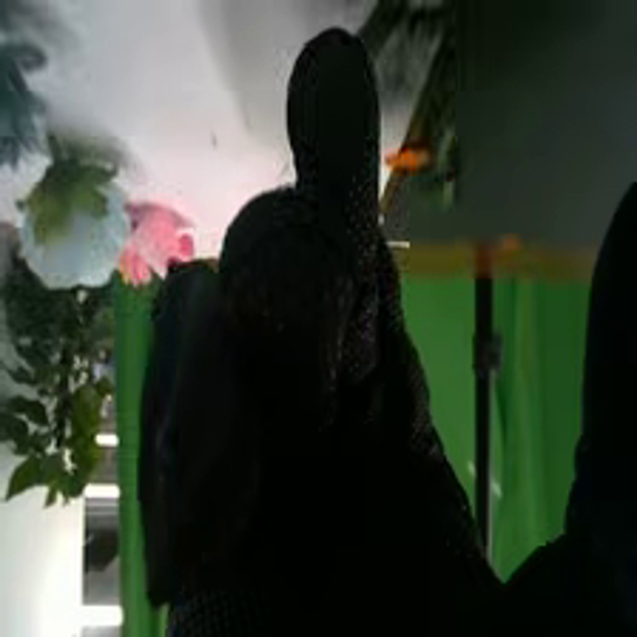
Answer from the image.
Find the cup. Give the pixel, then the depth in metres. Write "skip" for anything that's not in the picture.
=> skip
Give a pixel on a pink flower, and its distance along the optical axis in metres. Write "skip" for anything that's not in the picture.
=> (154,243), 0.22 m
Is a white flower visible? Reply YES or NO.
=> YES
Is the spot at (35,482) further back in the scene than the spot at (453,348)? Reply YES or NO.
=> YES
